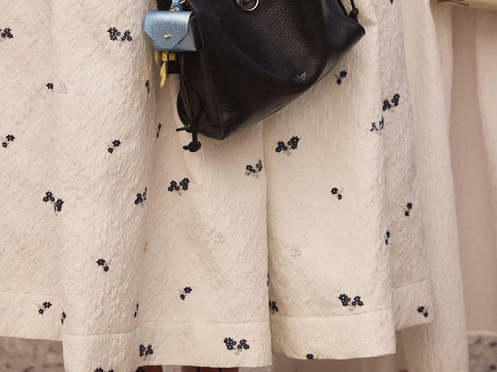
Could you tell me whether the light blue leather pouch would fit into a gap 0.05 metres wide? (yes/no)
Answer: no
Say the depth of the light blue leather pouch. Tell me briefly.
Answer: Along the camera's viewing axis, the light blue leather pouch is 1.80 metres out.
